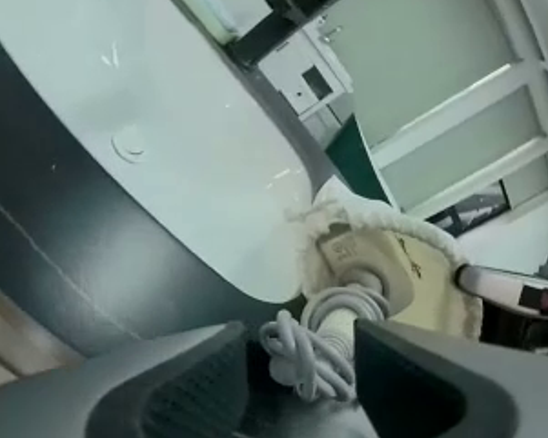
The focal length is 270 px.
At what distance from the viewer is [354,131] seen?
2.207 m

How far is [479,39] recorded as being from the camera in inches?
77.49

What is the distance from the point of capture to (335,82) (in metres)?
2.042

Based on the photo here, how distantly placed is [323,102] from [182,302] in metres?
2.304

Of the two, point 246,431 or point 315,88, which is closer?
point 246,431

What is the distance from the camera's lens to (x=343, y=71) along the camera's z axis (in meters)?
2.310

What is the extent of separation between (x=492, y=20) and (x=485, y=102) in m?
0.871

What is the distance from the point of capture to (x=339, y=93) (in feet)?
6.854

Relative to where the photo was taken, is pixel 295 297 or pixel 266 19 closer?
pixel 295 297

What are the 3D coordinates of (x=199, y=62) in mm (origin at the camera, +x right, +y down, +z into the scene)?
(-96, -193, 306)

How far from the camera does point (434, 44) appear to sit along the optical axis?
83.55 inches

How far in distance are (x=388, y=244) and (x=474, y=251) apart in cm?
391.6

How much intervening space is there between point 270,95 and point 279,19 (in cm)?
12.0

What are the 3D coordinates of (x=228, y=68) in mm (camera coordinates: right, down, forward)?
(-67, -211, 351)

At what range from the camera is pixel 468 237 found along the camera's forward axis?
3.187 m

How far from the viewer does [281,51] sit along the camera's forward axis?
1.976 m

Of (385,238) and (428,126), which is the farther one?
(428,126)
